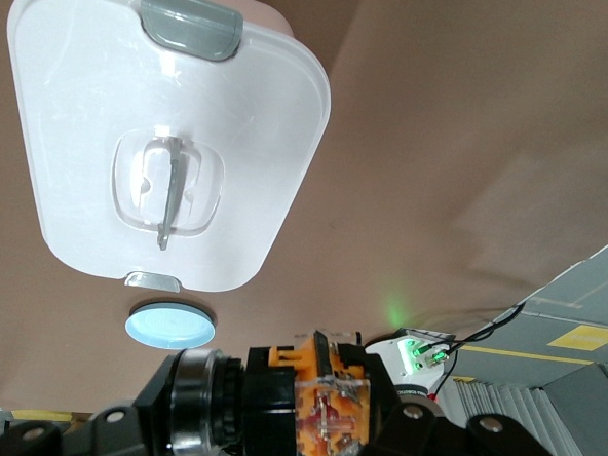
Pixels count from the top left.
- What's the camera's distance to the point at (173,162) in cm?
= 33.1
- What distance separates the point at (215,112) from the camera in cm?
= 31.3
- depth of the point at (190,37)
(Unit: cm)
= 26.7
